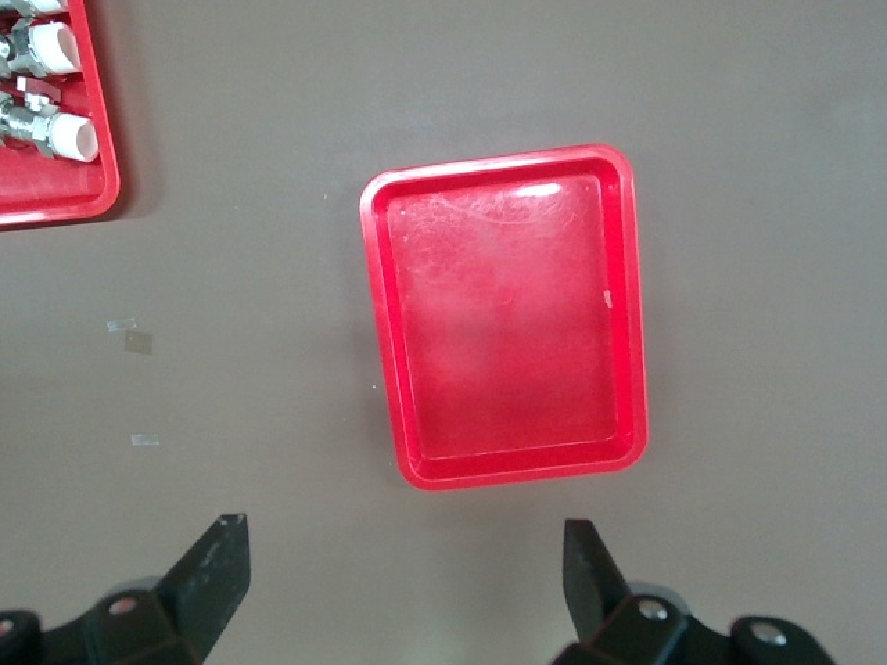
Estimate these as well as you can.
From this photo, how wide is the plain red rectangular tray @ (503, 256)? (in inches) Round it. 10
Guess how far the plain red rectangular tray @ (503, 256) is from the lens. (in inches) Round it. 22
